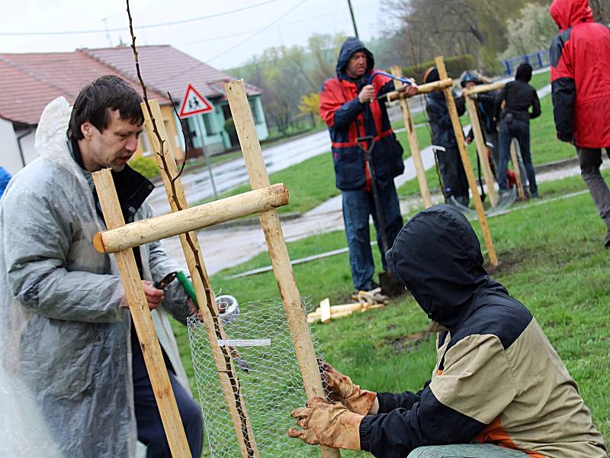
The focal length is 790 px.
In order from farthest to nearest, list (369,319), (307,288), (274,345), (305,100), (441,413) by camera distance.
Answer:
(305,100) → (307,288) → (369,319) → (274,345) → (441,413)

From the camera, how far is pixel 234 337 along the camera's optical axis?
3680mm

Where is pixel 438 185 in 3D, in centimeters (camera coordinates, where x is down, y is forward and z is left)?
(-79, 1417, -242)

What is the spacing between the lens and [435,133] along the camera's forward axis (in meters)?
11.0

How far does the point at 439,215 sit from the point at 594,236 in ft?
17.1

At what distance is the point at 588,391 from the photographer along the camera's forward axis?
3.93 meters

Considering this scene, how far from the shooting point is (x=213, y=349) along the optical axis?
9.50 feet

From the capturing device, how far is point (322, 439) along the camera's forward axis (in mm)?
2660

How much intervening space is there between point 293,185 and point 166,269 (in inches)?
663

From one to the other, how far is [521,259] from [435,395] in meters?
5.06

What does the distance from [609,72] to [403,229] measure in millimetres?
4403

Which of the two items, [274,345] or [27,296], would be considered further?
[274,345]

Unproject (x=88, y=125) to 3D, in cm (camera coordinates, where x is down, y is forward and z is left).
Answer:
(-39, 300, 83)

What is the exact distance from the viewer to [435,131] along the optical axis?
1103cm

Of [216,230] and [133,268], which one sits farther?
[216,230]

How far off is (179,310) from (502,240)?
556 cm

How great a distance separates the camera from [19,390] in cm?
295

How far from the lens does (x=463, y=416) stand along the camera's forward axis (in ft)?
8.12

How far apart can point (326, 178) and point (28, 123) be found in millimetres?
15882

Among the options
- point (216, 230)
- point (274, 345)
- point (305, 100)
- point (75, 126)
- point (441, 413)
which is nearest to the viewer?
point (441, 413)

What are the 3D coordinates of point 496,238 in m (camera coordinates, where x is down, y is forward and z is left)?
(0.10, 8.47, -2.07)

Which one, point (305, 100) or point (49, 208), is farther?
point (305, 100)

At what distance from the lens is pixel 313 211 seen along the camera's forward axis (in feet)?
54.7
